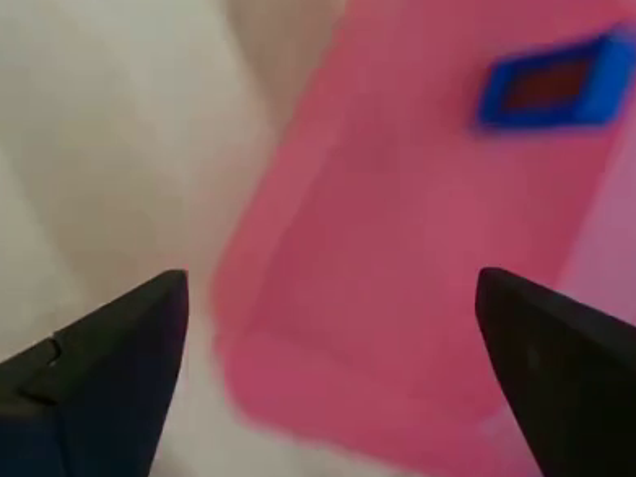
- fingertips to the dark blue block near <558, 80> under 12 centimeters? (yes/no)
= No
